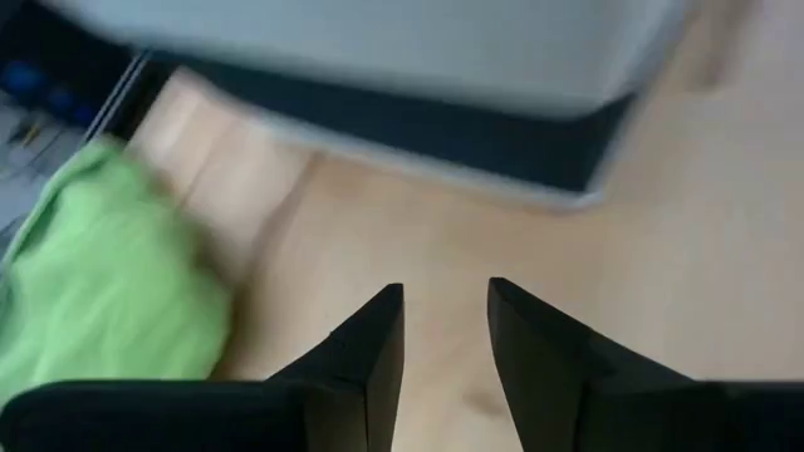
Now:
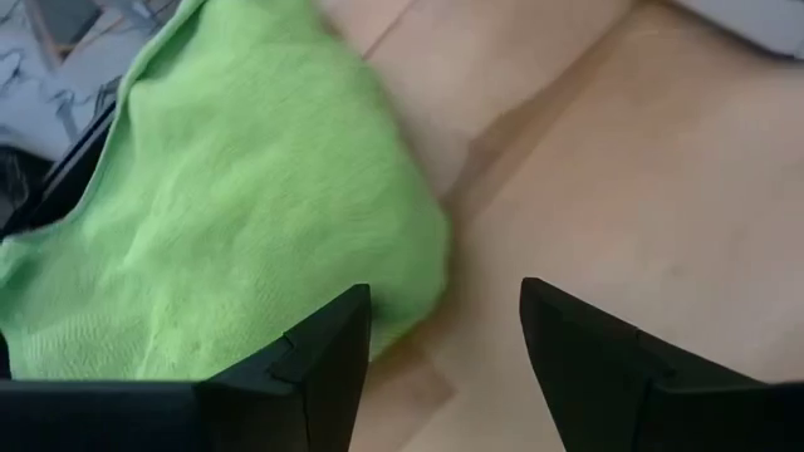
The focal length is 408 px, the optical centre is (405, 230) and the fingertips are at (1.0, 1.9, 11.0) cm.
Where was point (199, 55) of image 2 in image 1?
[59, 229]
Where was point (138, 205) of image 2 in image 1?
[36, 344]
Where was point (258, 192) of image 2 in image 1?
[107, 320]
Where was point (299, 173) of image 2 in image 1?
[129, 303]
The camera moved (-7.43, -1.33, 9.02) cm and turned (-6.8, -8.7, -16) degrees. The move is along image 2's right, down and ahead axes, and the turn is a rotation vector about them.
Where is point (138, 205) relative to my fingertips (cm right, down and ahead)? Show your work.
In image 1: (36, 344)
Lens distortion: too large to triangulate
Estimated depth ~ 17.0 cm
Right of the camera = (x - centre x) * depth / focal length = (138 - 405) * 17.0 / 408 = -11.1 cm
Down from the camera = (y - centre y) * depth / focal length = (205 - 230) * 17.0 / 408 = -1.0 cm
From the fingertips = (right, down, depth) - fingertips = (-11.1, -1.0, 17.0) - (1.0, 1.9, 11.0) = (-12.1, -2.9, 6.0) cm
If I closed now, would that point be between the fingertips? no
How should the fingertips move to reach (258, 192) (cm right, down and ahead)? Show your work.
In image 1: (107, 320)
Lens distortion: too large to triangulate
Estimated depth ~ 13.3 cm
Right of the camera = (x - centre x) * depth / focal length = (258 - 405) * 13.3 / 408 = -4.8 cm
Down from the camera = (y - centre y) * depth / focal length = (192 - 230) * 13.3 / 408 = -1.2 cm
From the fingertips = (right, down, depth) - fingertips = (-4.8, -1.2, 13.3) - (1.0, 1.9, 11.0) = (-5.8, -3.1, 2.3) cm
If I closed now, would that point be between the fingertips? no
